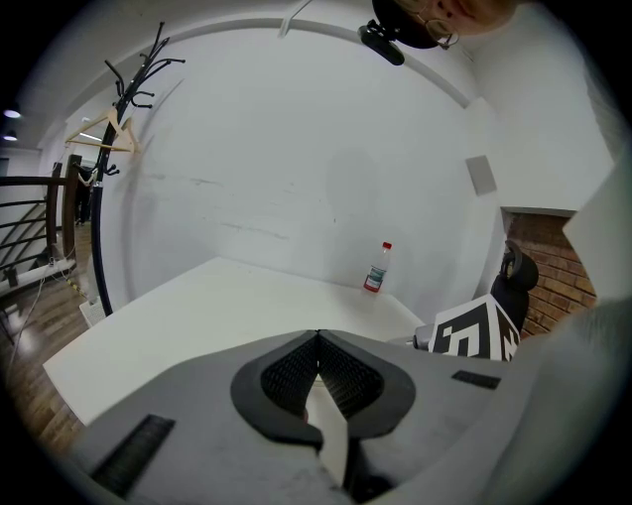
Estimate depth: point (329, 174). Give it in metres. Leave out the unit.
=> 0.567
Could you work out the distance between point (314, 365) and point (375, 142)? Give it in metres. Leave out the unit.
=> 0.784
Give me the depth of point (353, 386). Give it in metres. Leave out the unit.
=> 0.063
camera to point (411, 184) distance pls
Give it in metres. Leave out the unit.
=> 0.604
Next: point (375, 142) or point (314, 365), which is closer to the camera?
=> point (314, 365)
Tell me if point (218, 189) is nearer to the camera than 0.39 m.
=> no
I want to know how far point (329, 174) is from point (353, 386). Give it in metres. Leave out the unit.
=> 0.639
